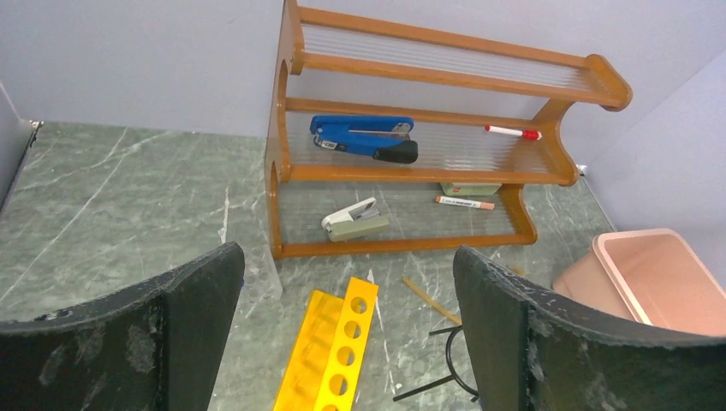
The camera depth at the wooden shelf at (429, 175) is 529 millimeters.
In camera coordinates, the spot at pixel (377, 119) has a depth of 524 millimeters.
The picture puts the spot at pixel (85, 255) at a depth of 487 millimeters.
